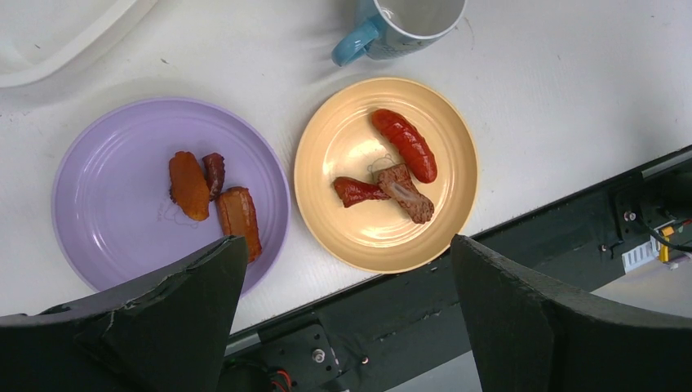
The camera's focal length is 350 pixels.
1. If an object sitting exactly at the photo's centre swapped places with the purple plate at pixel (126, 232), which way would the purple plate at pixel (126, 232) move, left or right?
Right
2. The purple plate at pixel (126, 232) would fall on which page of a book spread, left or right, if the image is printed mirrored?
Right
